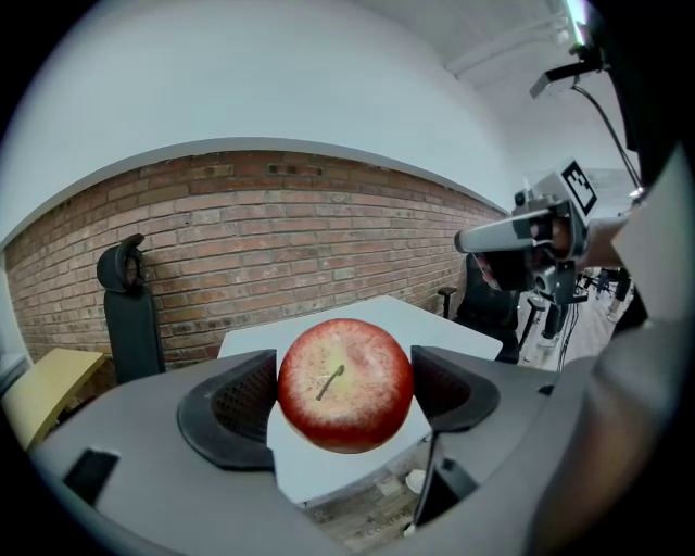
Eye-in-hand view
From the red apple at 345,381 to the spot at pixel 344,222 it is 70.4 cm.
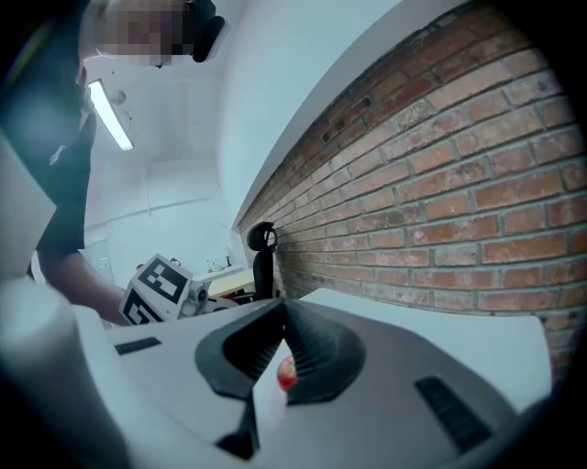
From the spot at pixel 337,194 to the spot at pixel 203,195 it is 240.4 cm.
